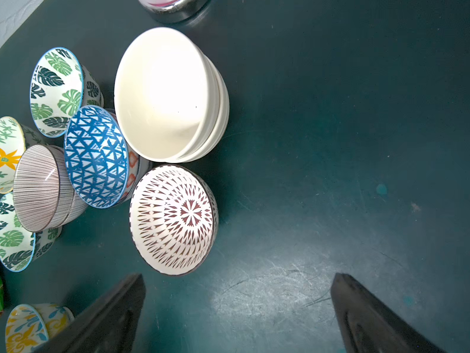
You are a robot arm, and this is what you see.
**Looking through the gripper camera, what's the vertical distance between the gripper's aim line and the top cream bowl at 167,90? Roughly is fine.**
Jog 6cm up.

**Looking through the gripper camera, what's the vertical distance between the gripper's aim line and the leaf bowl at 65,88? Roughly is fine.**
Jog 6cm up.

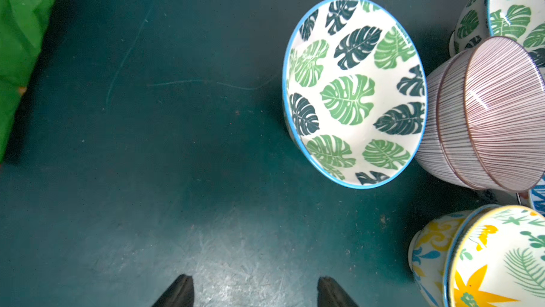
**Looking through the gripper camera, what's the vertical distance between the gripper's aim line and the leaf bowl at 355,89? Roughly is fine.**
Jog 7cm up.

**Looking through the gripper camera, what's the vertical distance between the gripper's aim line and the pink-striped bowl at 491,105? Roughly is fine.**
Jog 6cm up.

